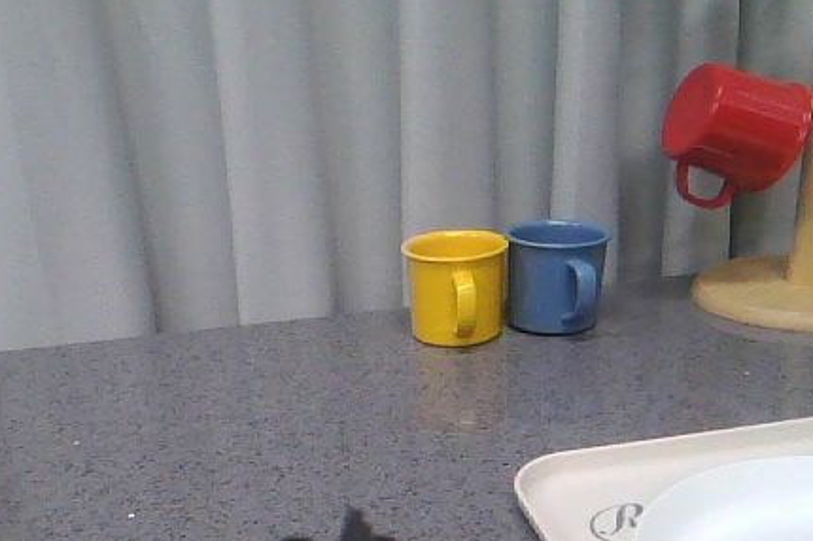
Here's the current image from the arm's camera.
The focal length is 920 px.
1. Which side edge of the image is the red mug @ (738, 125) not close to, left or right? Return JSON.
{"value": "left"}
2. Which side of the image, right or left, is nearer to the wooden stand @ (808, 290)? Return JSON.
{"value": "right"}
